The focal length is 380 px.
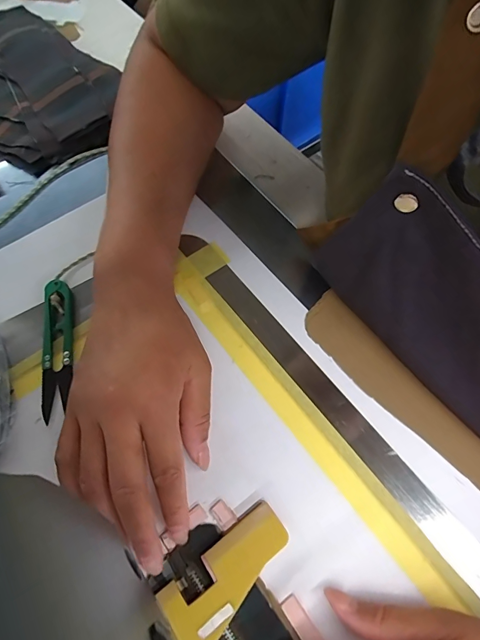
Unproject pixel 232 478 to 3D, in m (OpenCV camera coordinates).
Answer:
(-0.005, 0.103, 0.245)

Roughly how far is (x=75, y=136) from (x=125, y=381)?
26.3cm

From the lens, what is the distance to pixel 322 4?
8.51 inches

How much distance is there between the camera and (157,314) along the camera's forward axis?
0.784 ft

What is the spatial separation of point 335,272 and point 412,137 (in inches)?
3.59

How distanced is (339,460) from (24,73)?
0.484 meters

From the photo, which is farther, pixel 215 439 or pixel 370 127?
pixel 215 439

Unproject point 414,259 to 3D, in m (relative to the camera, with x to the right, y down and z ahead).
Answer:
(0.101, -0.035, 0.221)

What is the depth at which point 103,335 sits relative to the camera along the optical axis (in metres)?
0.234

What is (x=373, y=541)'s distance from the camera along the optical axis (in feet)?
0.753

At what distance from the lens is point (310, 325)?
28.4 centimetres

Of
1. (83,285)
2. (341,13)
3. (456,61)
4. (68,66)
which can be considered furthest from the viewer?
(68,66)

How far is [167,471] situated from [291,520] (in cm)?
8.4

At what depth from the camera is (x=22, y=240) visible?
31.6cm

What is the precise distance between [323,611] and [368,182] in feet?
0.835

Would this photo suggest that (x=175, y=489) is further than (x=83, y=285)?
No

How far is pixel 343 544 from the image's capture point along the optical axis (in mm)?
228

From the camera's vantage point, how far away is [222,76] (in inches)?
10.95

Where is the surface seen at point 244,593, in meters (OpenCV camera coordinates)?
(0.002, 0.152, 0.212)

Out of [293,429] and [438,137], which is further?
[293,429]

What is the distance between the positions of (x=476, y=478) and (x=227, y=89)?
0.324 meters

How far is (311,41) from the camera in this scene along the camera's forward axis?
0.818 ft

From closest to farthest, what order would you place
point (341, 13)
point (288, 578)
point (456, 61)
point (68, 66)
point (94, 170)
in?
point (456, 61) < point (341, 13) < point (288, 578) < point (94, 170) < point (68, 66)
